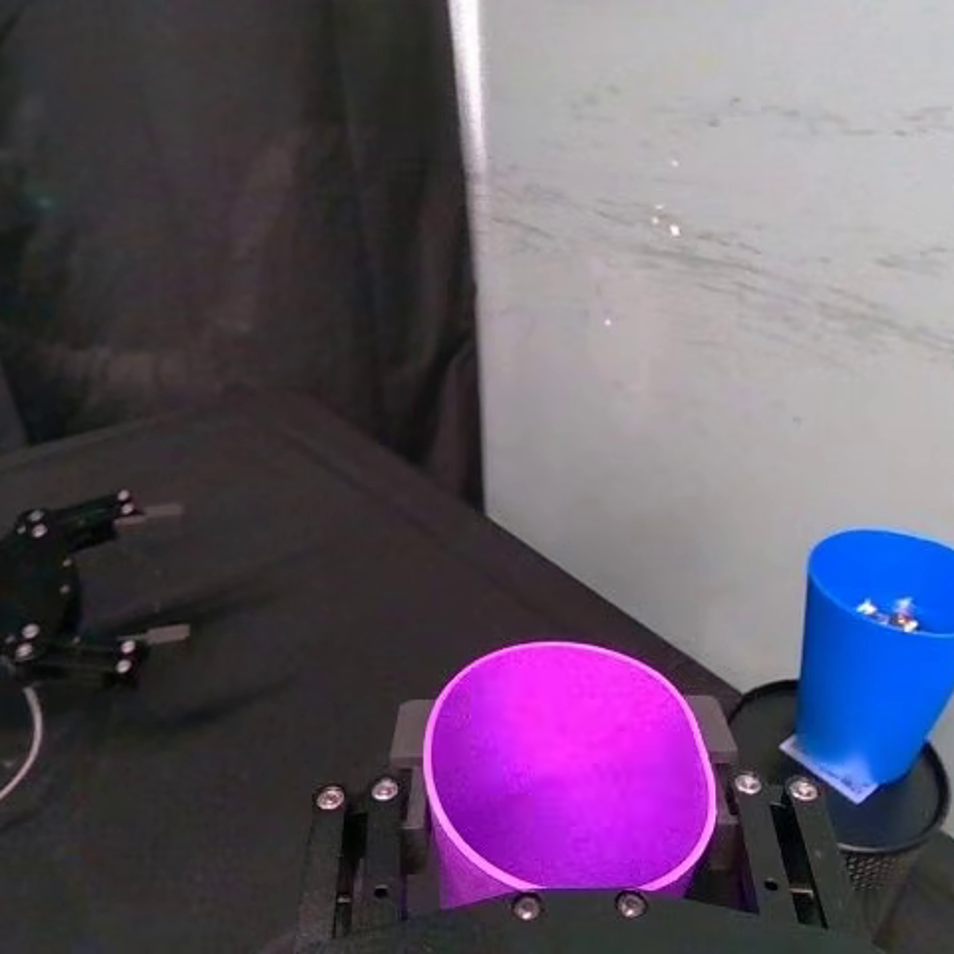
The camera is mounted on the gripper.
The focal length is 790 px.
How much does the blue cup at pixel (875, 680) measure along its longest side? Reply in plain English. Measured end to end, the blue cup at pixel (875, 680) is approximately 3.7 in.
